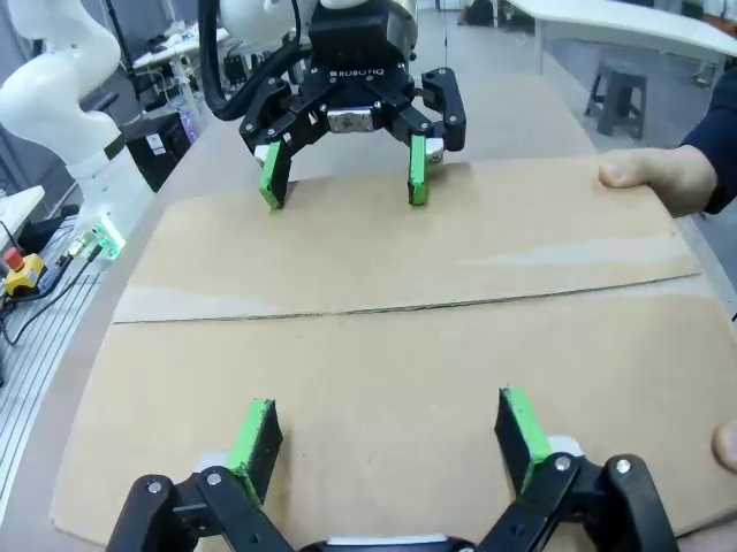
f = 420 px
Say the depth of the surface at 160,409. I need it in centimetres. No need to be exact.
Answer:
17 centimetres
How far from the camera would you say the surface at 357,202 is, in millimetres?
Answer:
250 millimetres
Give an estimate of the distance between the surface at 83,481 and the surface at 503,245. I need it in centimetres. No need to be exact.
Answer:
24 centimetres
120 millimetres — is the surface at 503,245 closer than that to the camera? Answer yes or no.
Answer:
no
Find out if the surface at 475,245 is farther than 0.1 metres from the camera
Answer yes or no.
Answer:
yes
